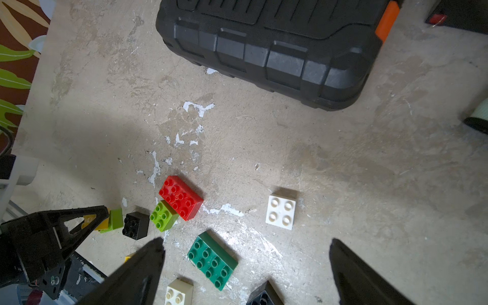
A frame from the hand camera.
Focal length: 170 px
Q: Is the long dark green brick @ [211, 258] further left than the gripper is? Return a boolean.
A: true
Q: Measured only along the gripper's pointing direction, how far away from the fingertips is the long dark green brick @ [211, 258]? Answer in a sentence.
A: In the gripper's forward direction, the gap from the tips to the long dark green brick @ [211, 258] measures 3.2 in.
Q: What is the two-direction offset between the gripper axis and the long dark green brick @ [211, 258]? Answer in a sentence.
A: Aligning the claw with the long dark green brick @ [211, 258] in the gripper's own frame takes 1.7 in left and 5.3 in down.
